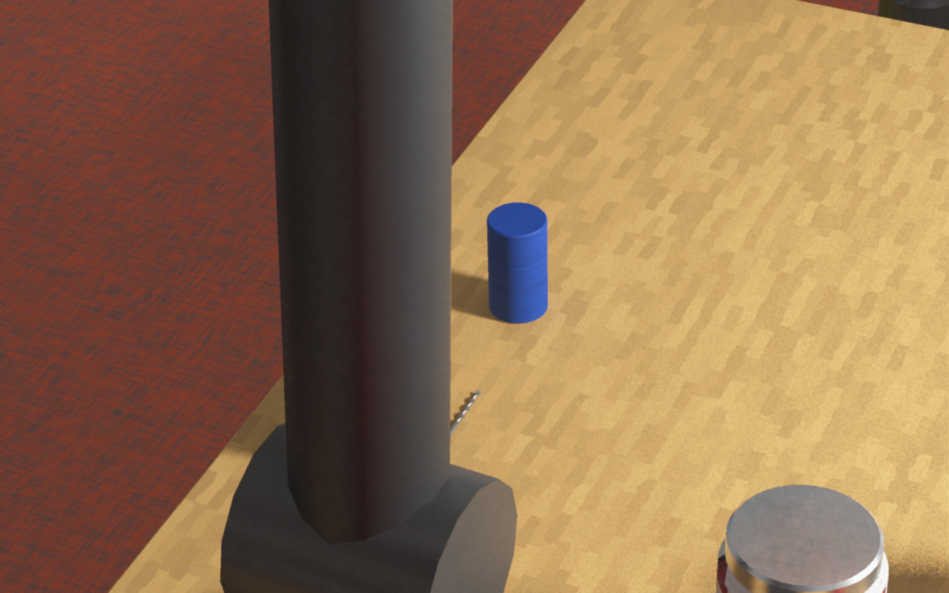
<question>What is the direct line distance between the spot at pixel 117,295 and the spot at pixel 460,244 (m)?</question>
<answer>About 1.6 meters.</answer>
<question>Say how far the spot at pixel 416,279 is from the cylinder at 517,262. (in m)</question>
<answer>About 0.4 meters.</answer>
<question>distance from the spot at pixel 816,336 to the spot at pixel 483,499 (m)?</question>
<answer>About 0.4 meters.</answer>
